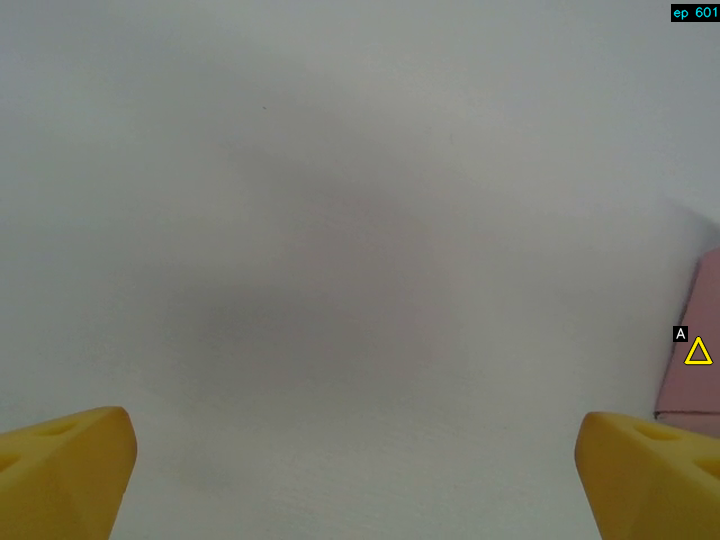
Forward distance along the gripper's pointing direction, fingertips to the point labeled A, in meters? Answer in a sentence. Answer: For the fingertips to be even with the point labeled A, the arm must advance 0.105 m.
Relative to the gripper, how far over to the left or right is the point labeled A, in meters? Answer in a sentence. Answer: The lateral offset of the point labeled A from the gripper fingertips is 0.160 m right.
